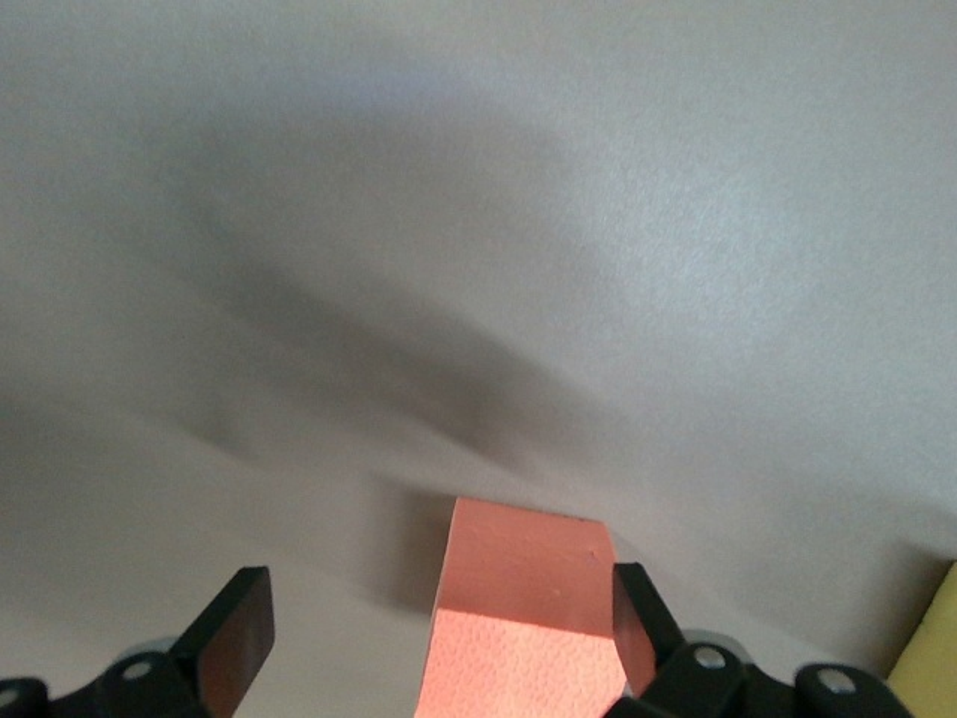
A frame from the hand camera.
Q1. Which horizontal and vertical shift centers the end effector on the orange block at <524, 643>? (in centimeters) Digits only. Use signs: + is right and up.
A1. +2.3, -2.1

Q2. Does aligning the hand with the yellow block at <921, 679> involve moving right? Write 1 for yes and 0 for no.
A2. 1

Q3. how much further forward from the jaw tips to the yellow block at <921, 679>
(in centimeters) Digits only.
A3. 4.9

